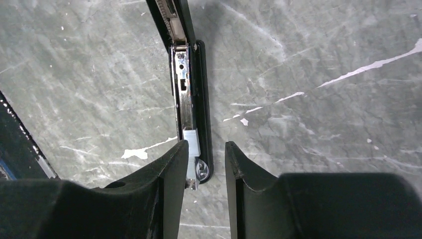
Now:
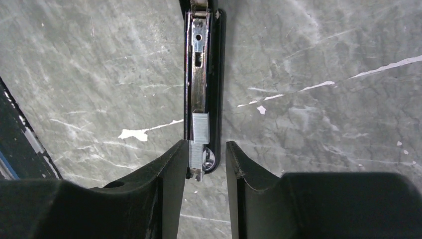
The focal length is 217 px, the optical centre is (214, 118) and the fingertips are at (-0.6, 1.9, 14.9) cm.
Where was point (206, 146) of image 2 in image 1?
[199, 158]
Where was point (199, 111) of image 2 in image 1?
[188, 128]
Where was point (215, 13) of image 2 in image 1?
[193, 46]
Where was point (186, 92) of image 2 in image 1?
[176, 113]
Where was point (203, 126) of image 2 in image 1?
[193, 140]
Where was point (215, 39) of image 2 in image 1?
[196, 66]
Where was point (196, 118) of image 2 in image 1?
[186, 135]
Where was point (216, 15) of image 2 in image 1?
[194, 47]
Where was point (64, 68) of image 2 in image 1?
[71, 101]
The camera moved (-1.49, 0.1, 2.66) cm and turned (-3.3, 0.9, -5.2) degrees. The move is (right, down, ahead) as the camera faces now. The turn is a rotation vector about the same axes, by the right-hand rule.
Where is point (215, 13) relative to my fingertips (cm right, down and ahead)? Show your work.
In image 1: (193, 46)
Lens distortion: small
With the camera's turn undone = (193, 46) rotated by (3.3, -0.9, 5.2) degrees = (196, 30)
Disparity in x = 196 − 215 = -19 px
Pixels from centre = 196 − 214 = -18 px
Depth = (focal length × move right − pixels from centre × move ahead) / disparity = (217 × (-1.49) − (-18) × 2.66) / (-19) = (-323.33 − (-47.88)) / (-19) = -275.45 / (-19) = 14.5 cm
Right of the camera = (x − centre x) × depth / focal length = (215 − 214) × 14.5 / 217 = 0.1 cm
Down from the camera = (y − centre y) × depth / focal length = (13 − 118) × 14.5 / 217 = -7.0 cm
Offset = (right, down, depth) − fingertips = (0.1, -7.0, 14.5) − (-0.6, 1.9, 14.9) = (0.7, -8.9, -0.4) cm
Would closing now pinch that exact spot? no
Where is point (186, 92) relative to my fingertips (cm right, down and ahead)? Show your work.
In image 1: (176, 113)
Lens distortion: small
With the camera's turn undone = (176, 113) rotated by (3.3, -0.9, 5.2) degrees = (174, 97)
Disparity in x = 174 − 186 = -12 px
Pixels from centre = 174 − 214 = -40 px
Depth = (focal length × move right − pixels from centre × move ahead) / disparity = (217 × (-1.49) − (-40) × 2.66) / (-12) = (-323.33 − (-106.4)) / (-12) = -216.93 / (-12) = 18.1 cm
Right of the camera = (x − centre x) × depth / focal length = (186 − 214) × 18.1 / 217 = -2.3 cm
Down from the camera = (y − centre y) × depth / focal length = (92 − 118) × 18.1 / 217 = -2.2 cm
Offset = (right, down, depth) − fingertips = (-2.3, -2.2, 18.1) − (-0.6, 1.9, 14.9) = (-1.7, -4.1, 3.2) cm
Would closing now pinch that exact spot? no
